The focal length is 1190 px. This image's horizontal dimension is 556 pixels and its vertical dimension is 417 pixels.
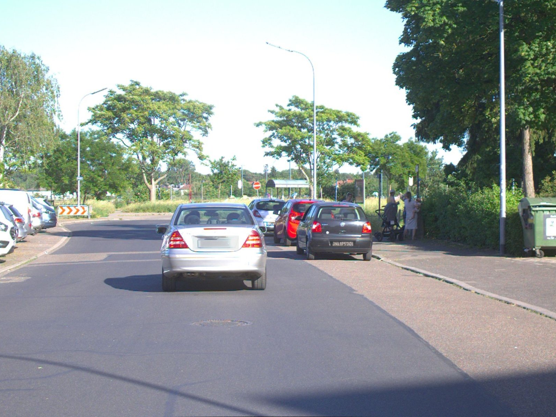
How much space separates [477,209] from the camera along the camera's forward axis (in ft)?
110

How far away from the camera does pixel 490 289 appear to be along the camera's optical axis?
68.7 ft

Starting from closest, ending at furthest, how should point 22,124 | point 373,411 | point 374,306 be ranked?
point 373,411 → point 374,306 → point 22,124

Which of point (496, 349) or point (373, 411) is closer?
point (373, 411)

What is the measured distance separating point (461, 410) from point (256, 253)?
9628 mm

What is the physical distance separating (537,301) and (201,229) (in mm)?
5264

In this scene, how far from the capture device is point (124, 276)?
23215 millimetres

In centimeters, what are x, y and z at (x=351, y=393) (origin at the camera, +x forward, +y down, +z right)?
(928, 143, 57)

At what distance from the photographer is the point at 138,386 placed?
9.53 m

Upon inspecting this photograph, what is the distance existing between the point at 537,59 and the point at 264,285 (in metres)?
14.3

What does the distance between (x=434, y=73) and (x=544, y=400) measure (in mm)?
25928

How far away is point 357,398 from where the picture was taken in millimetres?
9017

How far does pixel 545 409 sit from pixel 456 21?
23.4 metres

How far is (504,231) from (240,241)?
14.5 m

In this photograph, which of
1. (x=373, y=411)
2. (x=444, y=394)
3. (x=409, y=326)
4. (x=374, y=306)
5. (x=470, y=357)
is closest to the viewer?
(x=373, y=411)

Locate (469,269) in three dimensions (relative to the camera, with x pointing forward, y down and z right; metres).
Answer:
(25.80, 1.32, 4.14)

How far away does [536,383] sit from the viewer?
991 centimetres

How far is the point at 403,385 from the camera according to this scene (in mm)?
9630

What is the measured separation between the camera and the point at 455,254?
1205 inches

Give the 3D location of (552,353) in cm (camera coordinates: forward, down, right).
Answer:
(1174, 142, 270)

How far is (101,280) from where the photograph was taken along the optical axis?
2220 centimetres

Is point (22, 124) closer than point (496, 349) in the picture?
No

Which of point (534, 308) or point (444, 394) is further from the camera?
point (534, 308)
